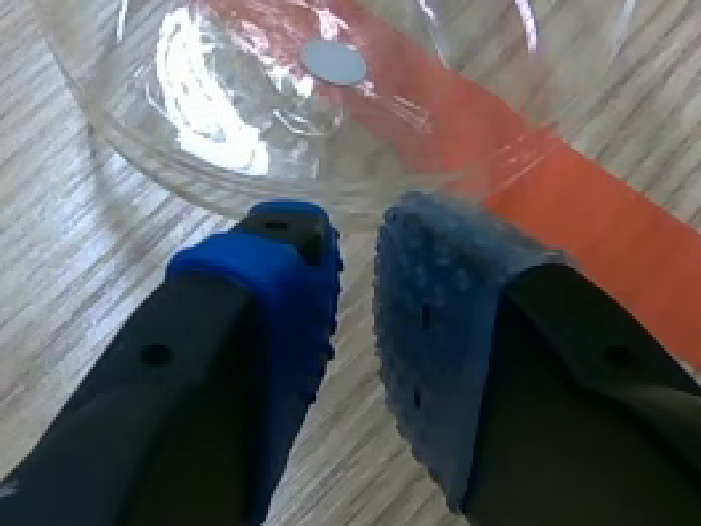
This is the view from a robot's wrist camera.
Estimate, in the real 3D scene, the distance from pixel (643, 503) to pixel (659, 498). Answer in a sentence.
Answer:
They're about 0.2 centimetres apart.
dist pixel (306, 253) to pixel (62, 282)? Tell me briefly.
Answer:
Around 6.8 centimetres.
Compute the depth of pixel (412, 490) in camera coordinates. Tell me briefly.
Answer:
Looks like 14.9 centimetres.
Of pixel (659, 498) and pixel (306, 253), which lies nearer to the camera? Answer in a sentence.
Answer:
Pixel (659, 498) is nearer.
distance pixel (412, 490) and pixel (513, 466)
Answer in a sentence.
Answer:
They're about 5.0 centimetres apart.
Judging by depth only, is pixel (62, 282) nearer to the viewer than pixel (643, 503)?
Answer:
no
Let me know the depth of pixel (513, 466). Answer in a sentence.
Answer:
It's roughly 10.1 centimetres from the lens.
